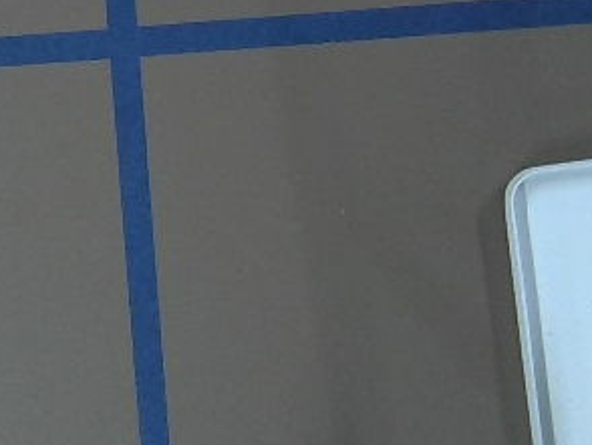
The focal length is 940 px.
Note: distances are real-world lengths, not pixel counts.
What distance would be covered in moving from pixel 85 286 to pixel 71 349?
2.2 centimetres

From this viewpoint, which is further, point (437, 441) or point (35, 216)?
point (437, 441)

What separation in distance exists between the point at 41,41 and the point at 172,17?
4.4 cm

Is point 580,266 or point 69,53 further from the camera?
point 580,266

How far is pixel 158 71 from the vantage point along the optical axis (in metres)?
0.302

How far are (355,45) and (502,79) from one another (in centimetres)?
4.8

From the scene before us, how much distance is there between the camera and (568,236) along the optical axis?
0.318m

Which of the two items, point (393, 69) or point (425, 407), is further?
point (425, 407)

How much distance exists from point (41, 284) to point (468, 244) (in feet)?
0.467

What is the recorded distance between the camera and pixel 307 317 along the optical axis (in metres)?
0.319

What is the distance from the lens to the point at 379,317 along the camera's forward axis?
0.321 metres

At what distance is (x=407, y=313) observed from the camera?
32.1cm

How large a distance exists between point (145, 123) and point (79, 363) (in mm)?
85

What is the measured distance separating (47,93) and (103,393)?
0.103 meters

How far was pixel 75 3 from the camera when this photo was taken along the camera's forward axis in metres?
0.297

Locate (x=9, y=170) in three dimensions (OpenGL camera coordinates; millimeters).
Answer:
(-96, 17, -305)

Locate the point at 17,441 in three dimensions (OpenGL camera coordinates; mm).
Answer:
(-95, -75, -321)

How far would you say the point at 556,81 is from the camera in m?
0.311

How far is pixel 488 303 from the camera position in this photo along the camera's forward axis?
322 millimetres

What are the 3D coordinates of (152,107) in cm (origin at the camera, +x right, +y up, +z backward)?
(-4.7, 3.8, -30.4)

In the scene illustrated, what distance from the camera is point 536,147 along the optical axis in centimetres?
31.4
